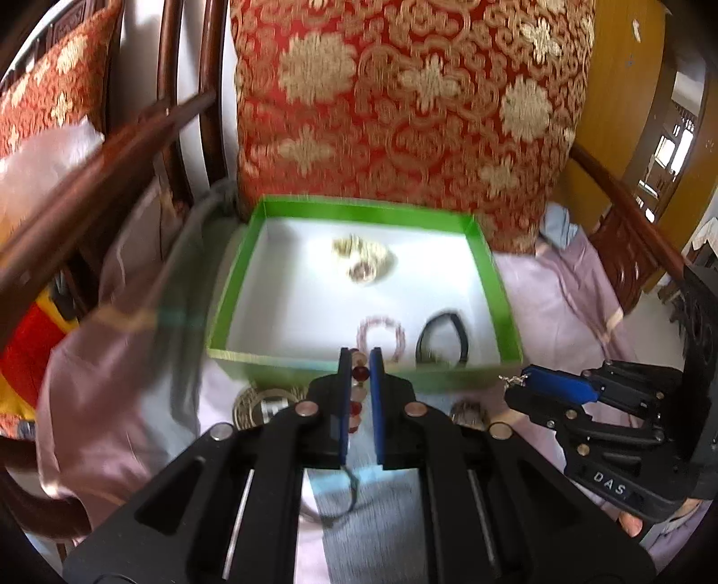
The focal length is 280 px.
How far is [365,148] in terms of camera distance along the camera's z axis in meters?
0.258

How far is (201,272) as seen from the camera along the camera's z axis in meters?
0.281

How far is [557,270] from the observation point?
0.372m

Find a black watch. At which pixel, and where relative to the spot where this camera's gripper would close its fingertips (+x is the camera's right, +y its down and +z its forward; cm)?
[442, 341], offset (9.3, 2.8, 16.3)

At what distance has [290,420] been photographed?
72mm

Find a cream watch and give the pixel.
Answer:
(364, 260)

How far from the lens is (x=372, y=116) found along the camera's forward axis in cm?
23.1

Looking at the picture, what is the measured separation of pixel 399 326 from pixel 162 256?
0.265 metres

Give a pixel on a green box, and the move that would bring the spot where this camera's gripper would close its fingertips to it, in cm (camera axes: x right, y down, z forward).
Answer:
[493, 274], offset (14.7, -4.6, 14.6)

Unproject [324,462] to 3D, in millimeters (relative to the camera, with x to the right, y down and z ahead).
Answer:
(-9, 49, 65)

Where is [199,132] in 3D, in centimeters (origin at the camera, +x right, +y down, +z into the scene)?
(-26.1, -25.0, 34.7)

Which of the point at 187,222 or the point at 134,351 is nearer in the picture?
the point at 134,351

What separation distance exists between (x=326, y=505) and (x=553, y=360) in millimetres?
299

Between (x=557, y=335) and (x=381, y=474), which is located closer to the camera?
(x=381, y=474)

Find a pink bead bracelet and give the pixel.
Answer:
(382,332)

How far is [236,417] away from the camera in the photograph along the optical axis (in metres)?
0.216

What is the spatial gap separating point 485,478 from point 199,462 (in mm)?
77

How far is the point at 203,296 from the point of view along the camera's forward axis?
0.278 meters

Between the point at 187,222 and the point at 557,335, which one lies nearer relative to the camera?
the point at 187,222

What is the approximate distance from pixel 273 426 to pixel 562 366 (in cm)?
35.6

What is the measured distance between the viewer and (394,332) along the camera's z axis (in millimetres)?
296
